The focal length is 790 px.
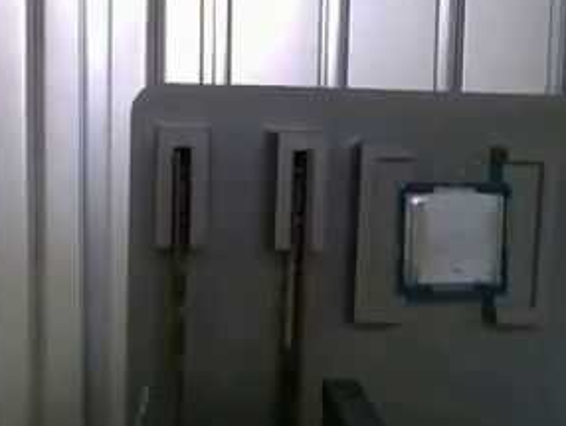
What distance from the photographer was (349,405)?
5.69 inches

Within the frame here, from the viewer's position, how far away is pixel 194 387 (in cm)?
25.8

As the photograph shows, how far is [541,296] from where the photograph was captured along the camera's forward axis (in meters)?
0.265

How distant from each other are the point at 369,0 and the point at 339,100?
0.036 meters

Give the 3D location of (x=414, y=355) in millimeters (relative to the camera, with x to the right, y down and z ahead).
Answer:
(43, 48, 270)

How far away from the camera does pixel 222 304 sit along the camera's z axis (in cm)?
25.7

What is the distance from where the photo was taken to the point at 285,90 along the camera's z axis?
25.3 centimetres

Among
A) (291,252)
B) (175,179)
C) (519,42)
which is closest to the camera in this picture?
(175,179)

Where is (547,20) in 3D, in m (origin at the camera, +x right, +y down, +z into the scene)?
(0.088, -0.065, 0.270)

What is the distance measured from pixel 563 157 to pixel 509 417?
9.0 cm

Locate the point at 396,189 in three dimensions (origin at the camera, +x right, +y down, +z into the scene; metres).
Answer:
(0.036, -0.008, 0.254)

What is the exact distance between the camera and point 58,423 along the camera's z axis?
0.263m

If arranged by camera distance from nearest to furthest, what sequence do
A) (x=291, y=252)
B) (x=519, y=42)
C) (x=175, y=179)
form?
(x=175, y=179) → (x=291, y=252) → (x=519, y=42)

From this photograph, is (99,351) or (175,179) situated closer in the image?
(175,179)

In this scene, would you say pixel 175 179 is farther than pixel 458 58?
No

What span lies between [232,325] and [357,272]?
44 mm

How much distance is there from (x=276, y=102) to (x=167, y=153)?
42mm

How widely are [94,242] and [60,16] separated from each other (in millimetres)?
75

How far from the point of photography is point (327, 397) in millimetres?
154

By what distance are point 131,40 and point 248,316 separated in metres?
0.098

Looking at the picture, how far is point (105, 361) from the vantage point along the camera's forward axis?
0.263 m

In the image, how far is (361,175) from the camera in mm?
251
